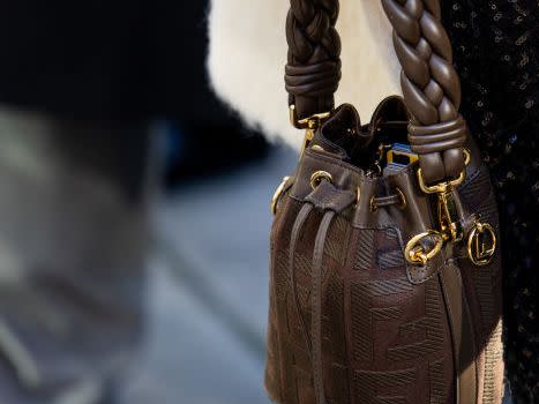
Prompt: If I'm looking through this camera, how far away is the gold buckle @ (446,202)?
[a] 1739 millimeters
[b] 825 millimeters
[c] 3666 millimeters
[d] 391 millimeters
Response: b

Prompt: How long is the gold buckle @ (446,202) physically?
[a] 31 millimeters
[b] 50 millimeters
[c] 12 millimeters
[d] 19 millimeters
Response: b

